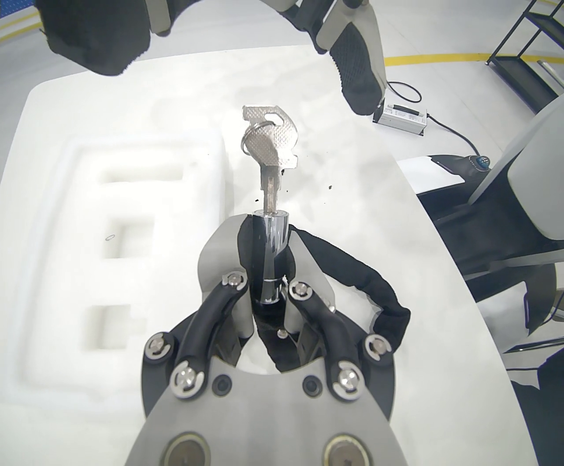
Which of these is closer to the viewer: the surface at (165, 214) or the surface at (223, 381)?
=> the surface at (223, 381)
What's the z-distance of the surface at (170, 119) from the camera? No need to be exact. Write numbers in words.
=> thirty-three centimetres
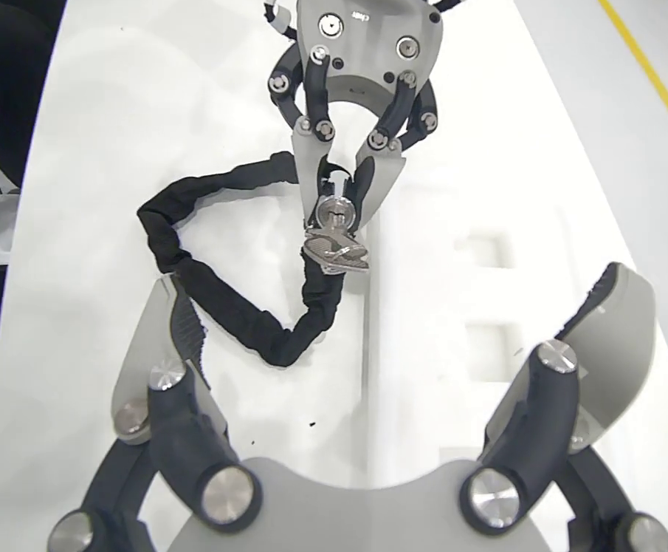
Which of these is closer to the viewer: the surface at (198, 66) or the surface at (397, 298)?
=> the surface at (397, 298)
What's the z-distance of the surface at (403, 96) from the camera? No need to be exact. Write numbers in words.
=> seventeen centimetres
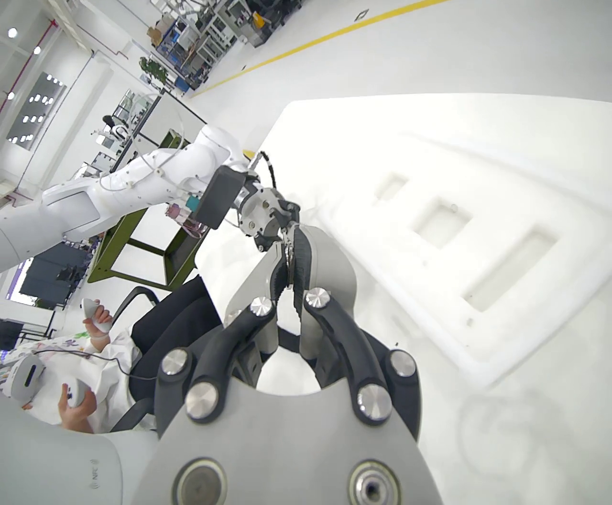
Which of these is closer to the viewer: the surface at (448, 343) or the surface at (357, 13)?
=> the surface at (448, 343)
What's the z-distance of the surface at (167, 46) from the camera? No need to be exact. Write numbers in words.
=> four hundred twenty-six centimetres
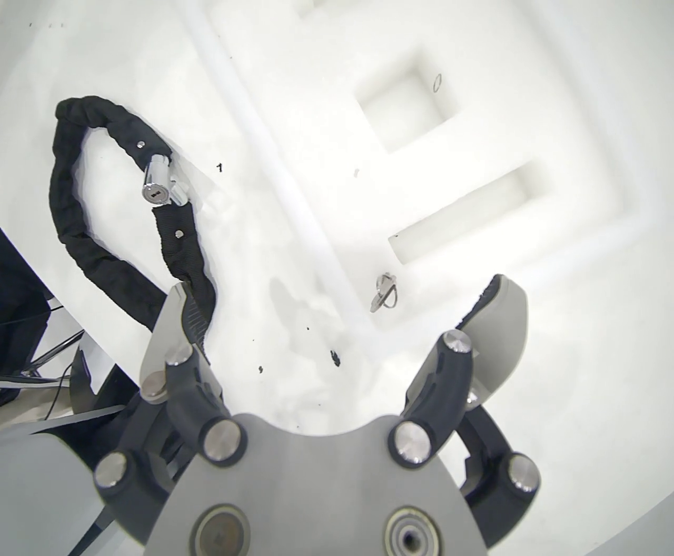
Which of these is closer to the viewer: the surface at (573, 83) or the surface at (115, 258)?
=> the surface at (573, 83)
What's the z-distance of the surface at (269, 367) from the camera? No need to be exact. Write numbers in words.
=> twenty-four centimetres
